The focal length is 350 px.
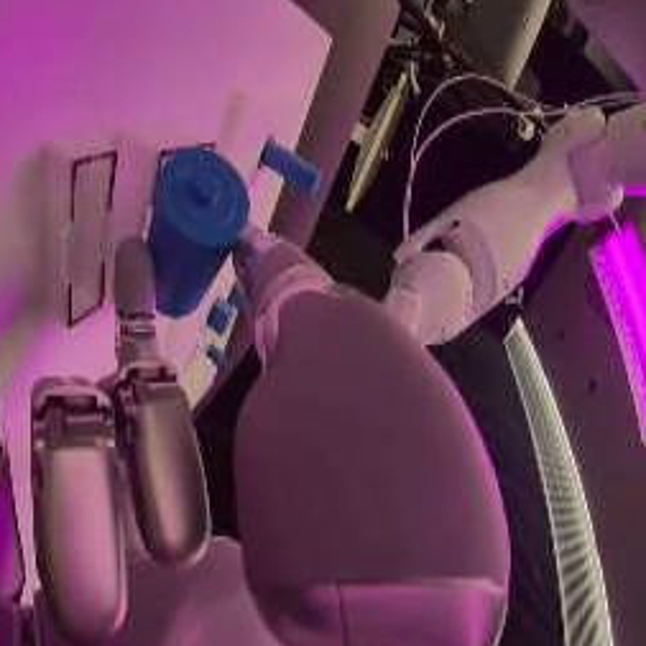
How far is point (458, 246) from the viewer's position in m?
0.414

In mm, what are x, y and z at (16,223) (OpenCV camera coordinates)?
(-90, -27, 73)

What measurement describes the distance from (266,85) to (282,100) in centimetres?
3.6

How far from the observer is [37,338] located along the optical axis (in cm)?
10.0

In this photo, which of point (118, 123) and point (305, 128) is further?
point (305, 128)

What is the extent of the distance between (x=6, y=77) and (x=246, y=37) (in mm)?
128

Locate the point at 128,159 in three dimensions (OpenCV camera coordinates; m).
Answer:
(-0.061, -0.045, 0.096)

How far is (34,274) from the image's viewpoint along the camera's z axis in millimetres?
88

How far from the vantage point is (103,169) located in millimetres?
88

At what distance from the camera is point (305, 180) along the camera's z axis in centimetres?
22.9

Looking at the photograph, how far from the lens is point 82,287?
0.103 meters

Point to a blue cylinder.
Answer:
[195, 231]

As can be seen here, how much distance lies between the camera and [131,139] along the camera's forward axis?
109 millimetres

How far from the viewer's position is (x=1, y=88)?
0.052 metres

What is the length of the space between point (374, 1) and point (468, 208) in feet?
0.755

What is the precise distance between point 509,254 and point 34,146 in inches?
18.45

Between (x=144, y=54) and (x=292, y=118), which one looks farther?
(x=292, y=118)

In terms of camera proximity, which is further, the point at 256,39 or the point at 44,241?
the point at 256,39
